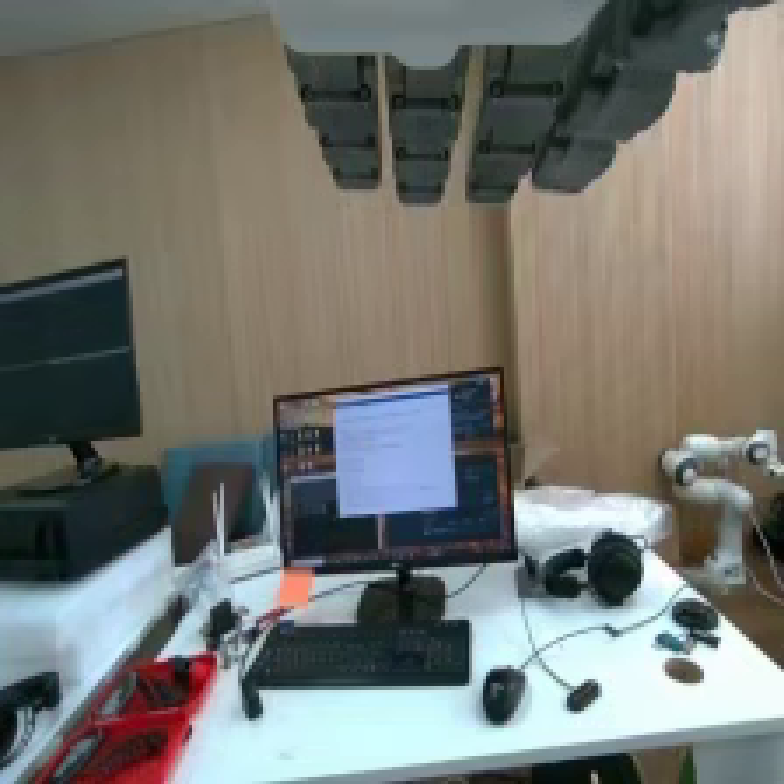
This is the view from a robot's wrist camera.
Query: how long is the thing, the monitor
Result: 53.0 cm
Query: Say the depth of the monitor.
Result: 108.8 cm
